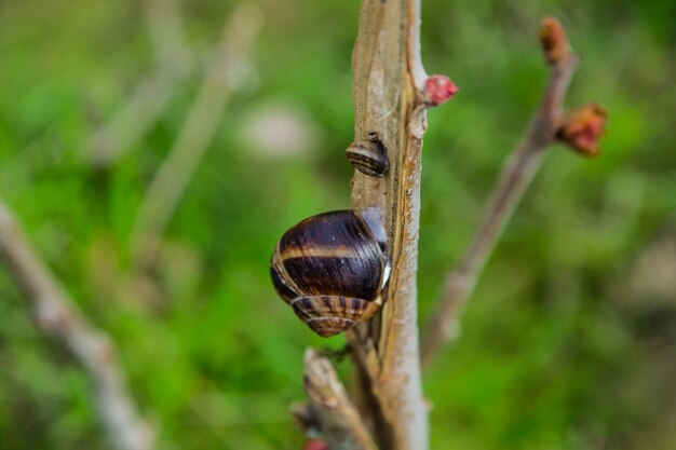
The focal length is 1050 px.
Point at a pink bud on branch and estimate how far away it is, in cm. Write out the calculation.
Position in the image: (584, 128)
Edge pixels: (572, 148), (598, 105)
Span in pixels = sqrt((598 - 572)^2 + (148 - 105)^2) = 50 px
Real span ≈ 1.4 cm
Distance = focal length * real span / span in pixels = 1050 * 1.4 / 50 = 29.4 cm
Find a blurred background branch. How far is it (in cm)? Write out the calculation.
Position in the image: (507, 189)
Edge pixels: (426, 364), (565, 33)
Span in pixels = sqrt((565 - 426)^2 + (364 - 33)^2) = 359 px
Real span ≈ 10.5 cm
Distance = focal length * real span / span in pixels = 1050 * 10.5 / 359 = 30.7 cm
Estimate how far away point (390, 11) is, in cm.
21.9
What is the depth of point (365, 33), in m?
0.225
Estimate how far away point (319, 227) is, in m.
0.249
